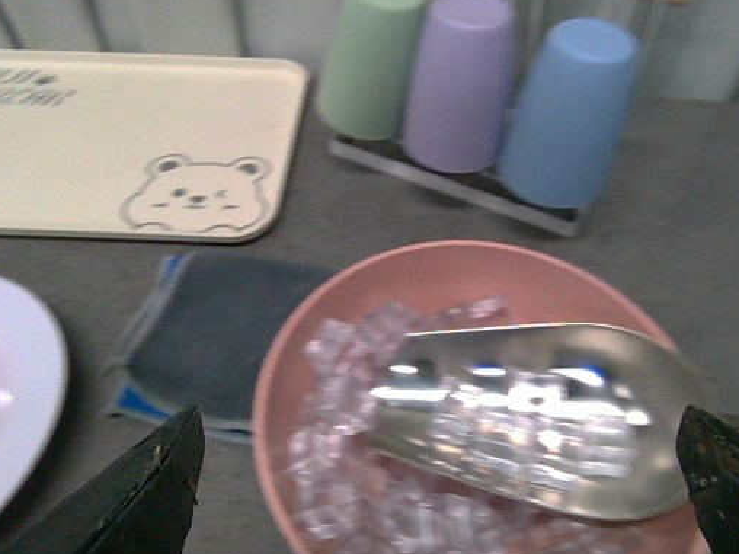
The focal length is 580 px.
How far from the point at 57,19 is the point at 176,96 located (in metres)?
0.150

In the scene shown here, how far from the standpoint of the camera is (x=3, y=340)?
14.54 inches

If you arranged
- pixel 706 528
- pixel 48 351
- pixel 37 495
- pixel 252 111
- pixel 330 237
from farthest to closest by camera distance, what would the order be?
1. pixel 252 111
2. pixel 330 237
3. pixel 48 351
4. pixel 37 495
5. pixel 706 528

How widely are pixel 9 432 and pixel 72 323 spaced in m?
0.101

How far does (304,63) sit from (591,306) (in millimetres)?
444

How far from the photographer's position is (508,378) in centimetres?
27.7

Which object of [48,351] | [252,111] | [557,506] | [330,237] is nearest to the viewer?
[557,506]

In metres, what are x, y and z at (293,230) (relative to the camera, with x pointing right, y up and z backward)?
(-0.061, 0.037, -0.468)

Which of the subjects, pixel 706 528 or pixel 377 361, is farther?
pixel 377 361

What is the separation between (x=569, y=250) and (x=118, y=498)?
0.431 meters

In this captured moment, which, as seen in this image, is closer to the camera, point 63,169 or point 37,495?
point 37,495

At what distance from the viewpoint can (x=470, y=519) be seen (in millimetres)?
256

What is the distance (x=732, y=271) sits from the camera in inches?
17.54

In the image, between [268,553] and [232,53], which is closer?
[268,553]

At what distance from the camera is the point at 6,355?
0.364 m

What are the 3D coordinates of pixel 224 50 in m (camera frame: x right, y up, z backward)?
(-0.153, 0.240, -0.620)

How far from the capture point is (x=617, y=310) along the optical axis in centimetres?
29.1

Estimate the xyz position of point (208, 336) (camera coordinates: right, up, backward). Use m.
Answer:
(-0.106, -0.039, -0.382)

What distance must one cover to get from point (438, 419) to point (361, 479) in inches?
1.79

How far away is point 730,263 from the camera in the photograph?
452mm

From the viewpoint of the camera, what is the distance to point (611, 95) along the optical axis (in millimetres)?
354

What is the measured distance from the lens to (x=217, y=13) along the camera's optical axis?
1.926ft

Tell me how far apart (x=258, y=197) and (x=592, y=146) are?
26.5cm
